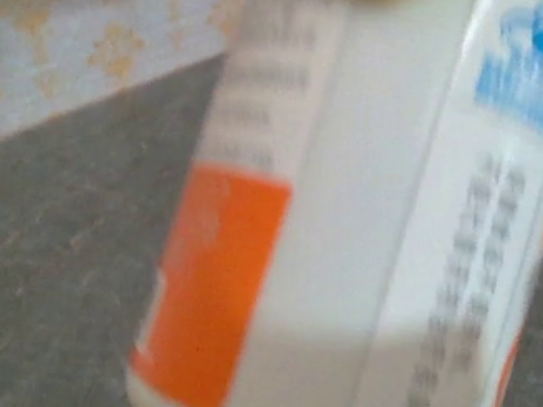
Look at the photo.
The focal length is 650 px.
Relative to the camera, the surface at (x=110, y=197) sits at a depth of 19.0 inches.
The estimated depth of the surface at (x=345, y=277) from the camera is 2.4 inches.
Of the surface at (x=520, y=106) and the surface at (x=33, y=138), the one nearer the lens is the surface at (x=520, y=106).
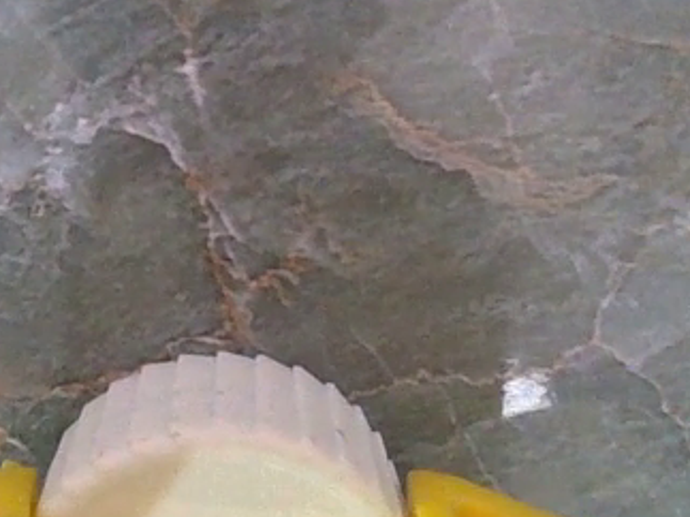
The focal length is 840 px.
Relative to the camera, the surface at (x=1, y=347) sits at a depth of 3.5 inches.
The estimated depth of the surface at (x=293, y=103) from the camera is 3.3 inches.
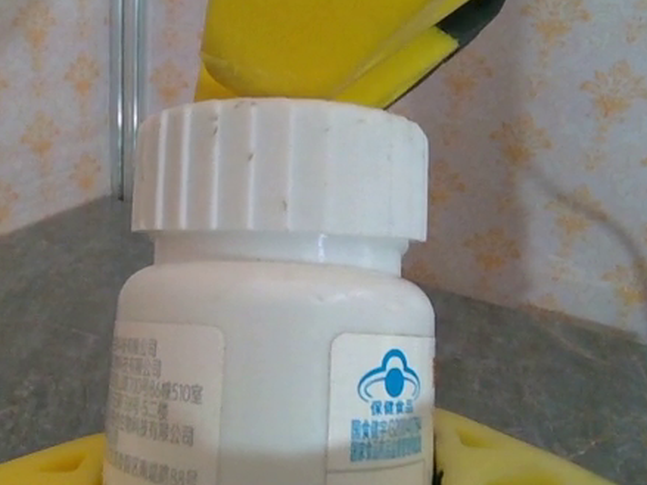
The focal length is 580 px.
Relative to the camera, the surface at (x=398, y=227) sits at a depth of 2.8 inches.
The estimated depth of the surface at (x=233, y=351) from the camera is 2.4 inches.
